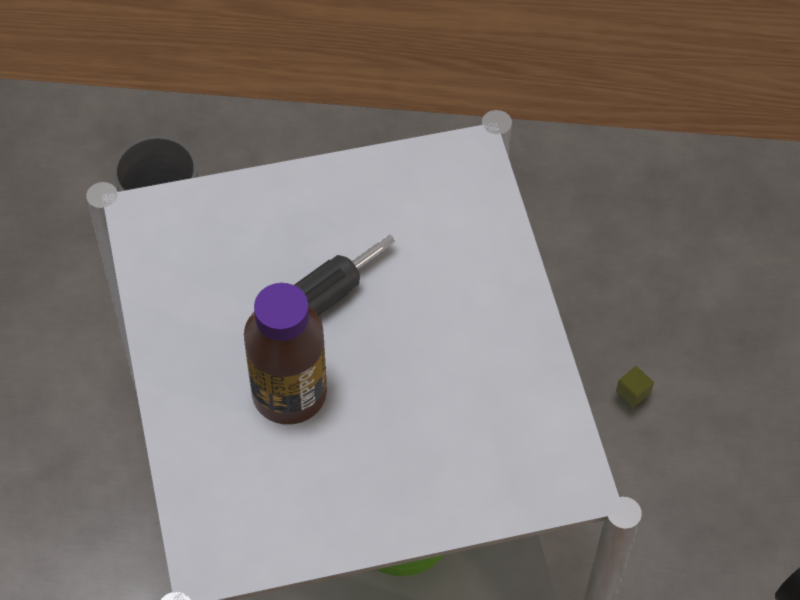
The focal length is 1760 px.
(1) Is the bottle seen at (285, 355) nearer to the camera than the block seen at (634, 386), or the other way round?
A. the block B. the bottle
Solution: B.
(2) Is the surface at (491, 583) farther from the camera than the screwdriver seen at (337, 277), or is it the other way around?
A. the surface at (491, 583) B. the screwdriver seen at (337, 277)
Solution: A.
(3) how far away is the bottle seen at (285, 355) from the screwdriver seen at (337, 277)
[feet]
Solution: 0.3 feet
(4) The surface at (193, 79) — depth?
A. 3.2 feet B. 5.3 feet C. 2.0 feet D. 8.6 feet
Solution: D.
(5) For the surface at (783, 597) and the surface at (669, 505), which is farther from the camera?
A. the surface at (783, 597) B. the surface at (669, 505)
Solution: B.
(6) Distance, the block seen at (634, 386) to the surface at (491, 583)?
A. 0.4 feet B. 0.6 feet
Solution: B.
